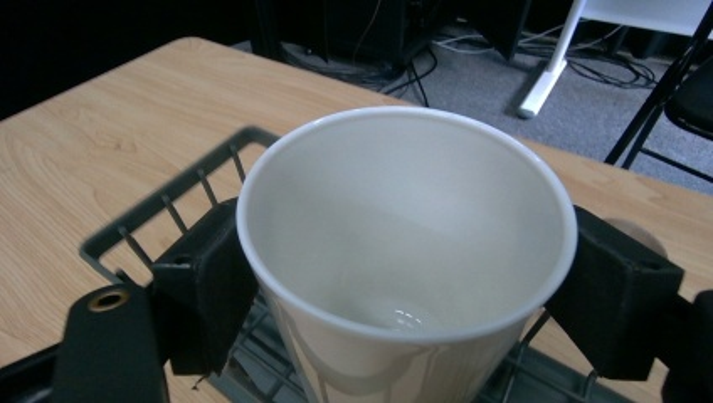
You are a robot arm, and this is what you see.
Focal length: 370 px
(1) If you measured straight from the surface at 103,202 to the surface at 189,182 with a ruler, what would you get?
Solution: approximately 183 millimetres
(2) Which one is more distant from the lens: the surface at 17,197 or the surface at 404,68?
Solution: the surface at 404,68
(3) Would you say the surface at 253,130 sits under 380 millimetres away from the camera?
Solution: yes
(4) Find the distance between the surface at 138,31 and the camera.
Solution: approximately 1103 millimetres
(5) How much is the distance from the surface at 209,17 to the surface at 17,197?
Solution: approximately 1235 millimetres
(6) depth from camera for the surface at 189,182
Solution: approximately 161 millimetres
